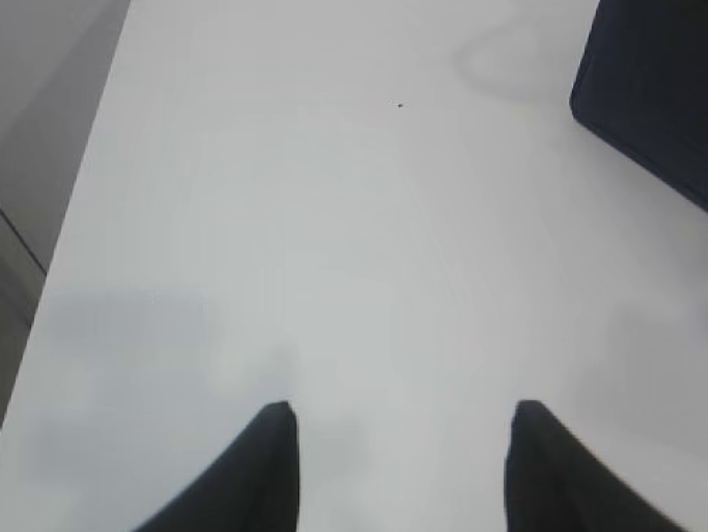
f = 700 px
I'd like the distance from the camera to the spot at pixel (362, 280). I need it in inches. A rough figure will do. 16 in
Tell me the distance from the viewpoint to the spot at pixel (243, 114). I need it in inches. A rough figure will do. 20 in
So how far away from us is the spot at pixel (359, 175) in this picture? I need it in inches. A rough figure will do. 18 in
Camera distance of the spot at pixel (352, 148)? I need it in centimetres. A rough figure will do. 47 cm
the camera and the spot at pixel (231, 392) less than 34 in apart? yes
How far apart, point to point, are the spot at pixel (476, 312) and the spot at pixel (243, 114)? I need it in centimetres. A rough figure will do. 24 cm
